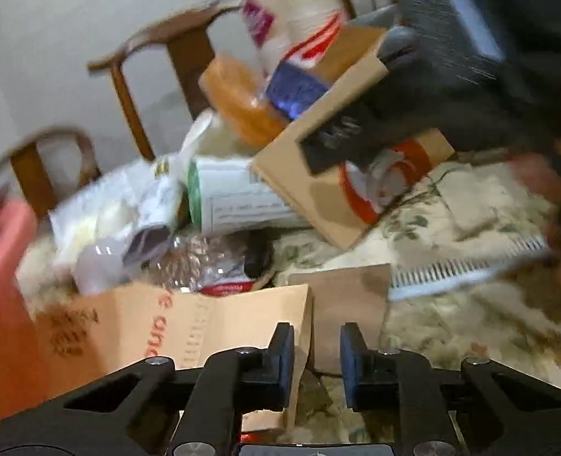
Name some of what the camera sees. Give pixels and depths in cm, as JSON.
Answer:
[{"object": "paper bag", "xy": [167, 330], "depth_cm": 18.9}]

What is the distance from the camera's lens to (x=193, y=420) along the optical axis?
72 mm

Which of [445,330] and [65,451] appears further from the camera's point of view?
[445,330]

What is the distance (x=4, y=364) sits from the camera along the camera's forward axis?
0.133 metres

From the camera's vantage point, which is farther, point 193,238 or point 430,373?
point 193,238

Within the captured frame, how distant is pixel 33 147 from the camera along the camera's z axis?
1156 mm

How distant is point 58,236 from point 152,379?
39.6cm

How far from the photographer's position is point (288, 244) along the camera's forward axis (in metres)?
0.258

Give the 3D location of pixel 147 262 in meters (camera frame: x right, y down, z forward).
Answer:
(-0.082, 0.021, 0.241)

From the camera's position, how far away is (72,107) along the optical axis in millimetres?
1206

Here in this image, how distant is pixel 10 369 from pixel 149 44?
35.07 inches

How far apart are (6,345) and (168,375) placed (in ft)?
0.329

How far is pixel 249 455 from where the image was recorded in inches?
2.39

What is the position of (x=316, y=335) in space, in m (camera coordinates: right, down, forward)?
(0.016, 0.049, 0.181)

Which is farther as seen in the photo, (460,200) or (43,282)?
(43,282)

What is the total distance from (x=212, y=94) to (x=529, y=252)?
0.794 feet

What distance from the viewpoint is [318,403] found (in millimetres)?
151

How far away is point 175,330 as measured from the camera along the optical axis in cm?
18.9
